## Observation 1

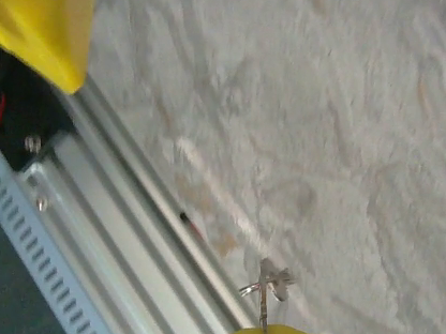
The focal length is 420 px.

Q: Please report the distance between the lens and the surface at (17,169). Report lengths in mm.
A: 373 millimeters
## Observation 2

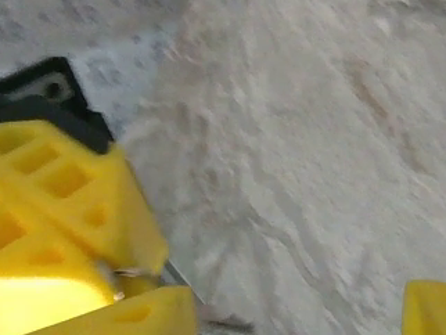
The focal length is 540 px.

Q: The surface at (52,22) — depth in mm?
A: 647 millimeters
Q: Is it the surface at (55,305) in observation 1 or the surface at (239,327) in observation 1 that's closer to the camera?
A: the surface at (239,327) in observation 1
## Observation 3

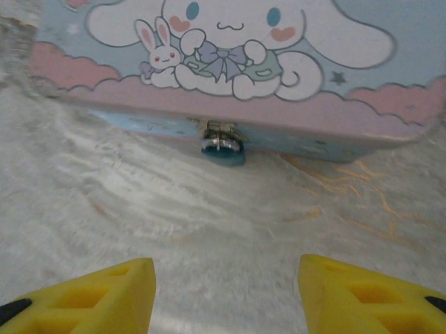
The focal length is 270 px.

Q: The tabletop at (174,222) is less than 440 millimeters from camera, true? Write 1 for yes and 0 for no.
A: 1
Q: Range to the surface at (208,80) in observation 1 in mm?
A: 316 millimeters
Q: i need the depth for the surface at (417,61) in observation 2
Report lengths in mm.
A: 343 millimeters
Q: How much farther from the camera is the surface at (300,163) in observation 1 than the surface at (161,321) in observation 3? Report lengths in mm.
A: 115 millimeters
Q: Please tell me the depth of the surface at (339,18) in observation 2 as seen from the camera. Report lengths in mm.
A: 423 millimeters
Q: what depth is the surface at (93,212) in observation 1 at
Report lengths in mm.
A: 357 millimeters
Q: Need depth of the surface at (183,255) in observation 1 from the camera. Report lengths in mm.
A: 323 millimeters
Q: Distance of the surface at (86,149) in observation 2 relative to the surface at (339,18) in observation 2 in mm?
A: 332 millimeters
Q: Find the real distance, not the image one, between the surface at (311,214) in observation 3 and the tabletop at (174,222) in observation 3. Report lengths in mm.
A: 88 millimeters
